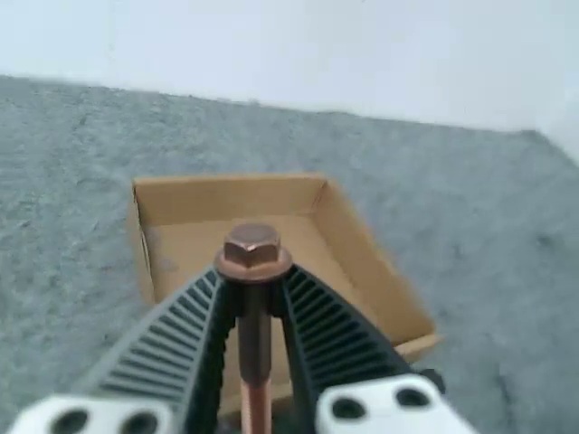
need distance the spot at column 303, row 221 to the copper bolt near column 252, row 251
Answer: 24 cm.
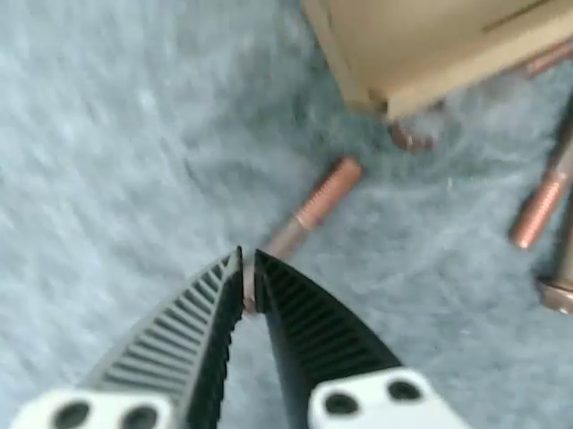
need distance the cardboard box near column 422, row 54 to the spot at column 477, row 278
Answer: 9 cm.
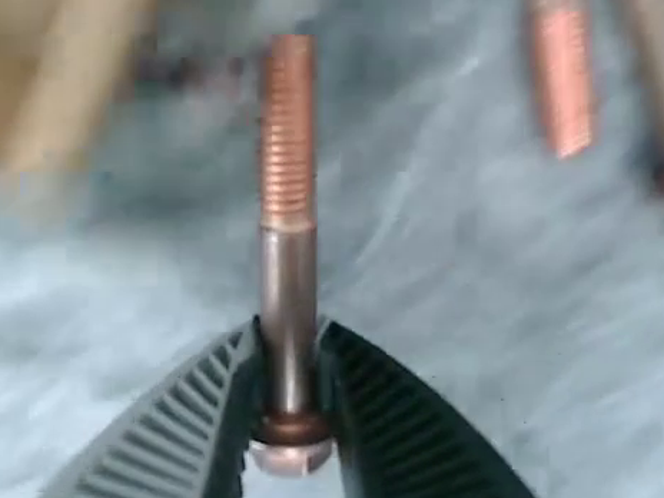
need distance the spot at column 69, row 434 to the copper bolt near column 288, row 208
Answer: 9 cm.
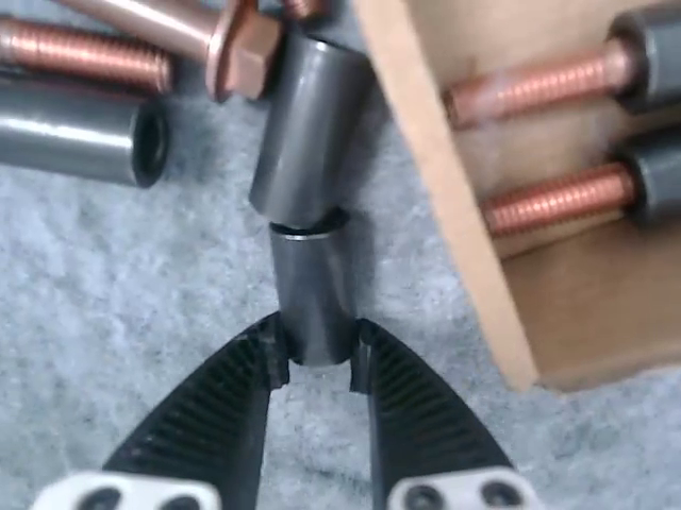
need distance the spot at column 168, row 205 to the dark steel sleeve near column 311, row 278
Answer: 4 cm.
